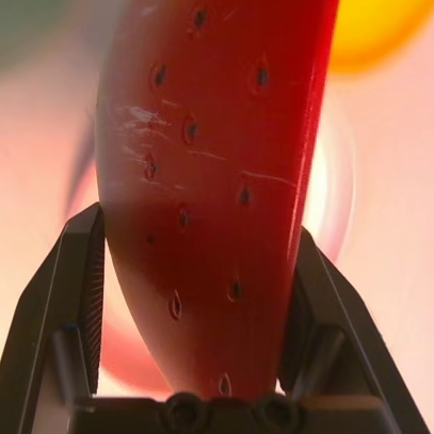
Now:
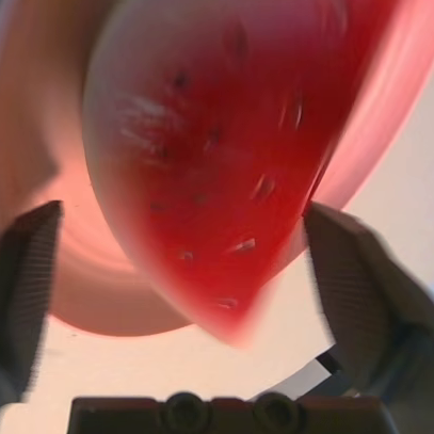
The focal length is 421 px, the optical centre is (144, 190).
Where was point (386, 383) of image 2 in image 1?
on the gripper
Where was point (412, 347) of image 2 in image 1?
on the gripper
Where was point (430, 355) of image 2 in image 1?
on the gripper
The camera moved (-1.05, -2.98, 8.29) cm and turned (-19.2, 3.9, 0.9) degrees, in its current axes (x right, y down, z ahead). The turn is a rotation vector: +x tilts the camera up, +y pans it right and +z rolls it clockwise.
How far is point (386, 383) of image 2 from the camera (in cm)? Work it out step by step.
Match in image 1: it moves with the camera, so can't triangulate
Depth ≈ 8.0 cm
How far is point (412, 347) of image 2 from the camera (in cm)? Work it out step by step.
Match in image 1: it moves with the camera, so can't triangulate
Depth ≈ 7.5 cm
